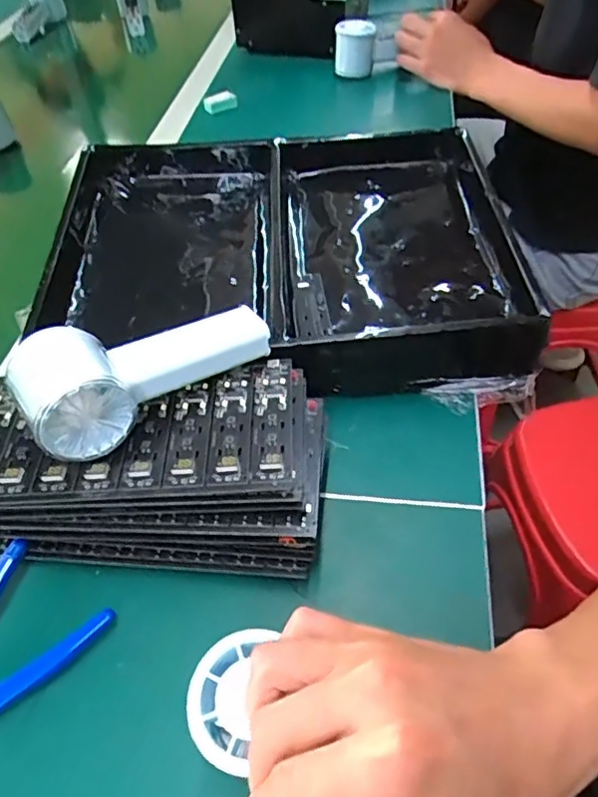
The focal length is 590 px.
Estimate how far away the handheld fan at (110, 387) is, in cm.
34.6
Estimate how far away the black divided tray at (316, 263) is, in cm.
51.2
